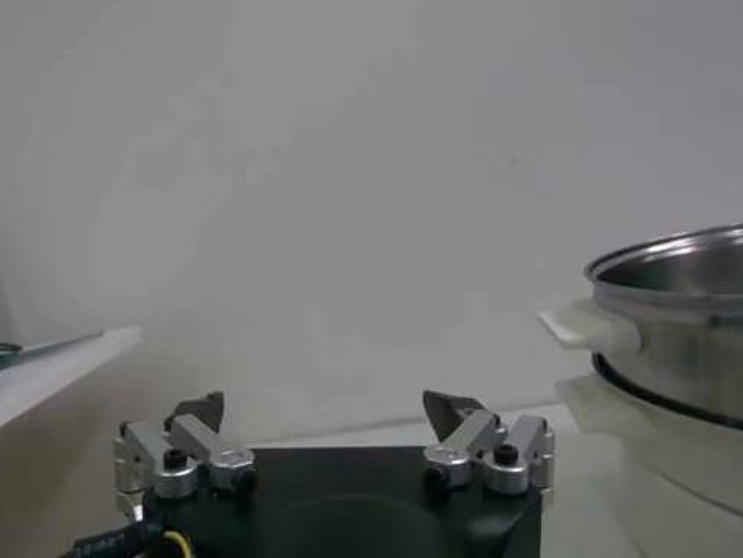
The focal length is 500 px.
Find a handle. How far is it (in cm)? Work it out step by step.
Pixel: (583, 325)
Opposite edges: (540, 318), (638, 333)
Size in the image = √((638 − 540)² + (333 − 318)²) = 99 px
Physical size ≈ 7.1 cm
Depth = focal length × physical size ÷ size in the image = 500 × 7.1 ÷ 99 = 35.9 cm
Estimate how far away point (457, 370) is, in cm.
67.2
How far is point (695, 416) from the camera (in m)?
0.280
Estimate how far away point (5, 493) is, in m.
0.811
